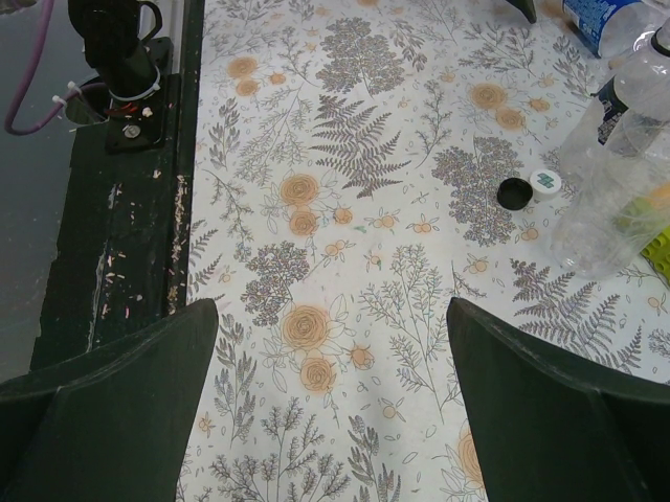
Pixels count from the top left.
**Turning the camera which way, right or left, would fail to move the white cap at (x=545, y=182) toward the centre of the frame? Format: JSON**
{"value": "left"}

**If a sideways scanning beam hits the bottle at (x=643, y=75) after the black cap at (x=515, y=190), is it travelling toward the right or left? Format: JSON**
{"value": "right"}

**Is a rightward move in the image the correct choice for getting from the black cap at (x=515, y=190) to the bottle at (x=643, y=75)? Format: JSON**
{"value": "yes"}

